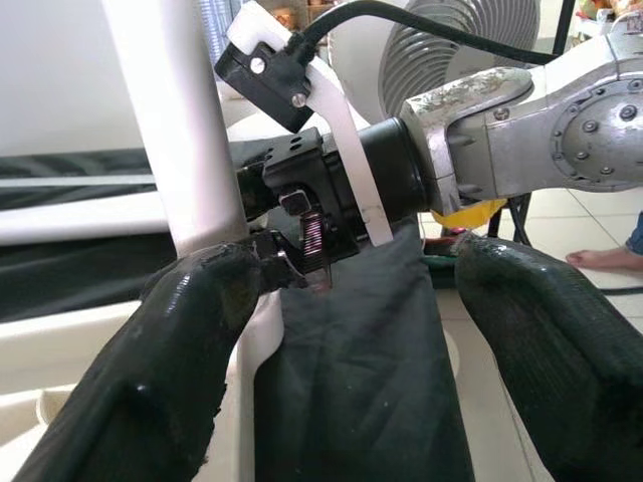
Q: I want to know how far the surface at <525, 315> is from the camera. [cm] Answer in JSON.
A: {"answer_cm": 7.2}
Q: I want to know how far the surface at <428, 448> is from the camera. [cm] Answer in JSON.
A: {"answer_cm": 18.5}
Q: I want to know how far the surface at <578, 114> is from the camera. [cm] Answer in JSON.
A: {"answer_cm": 15.0}
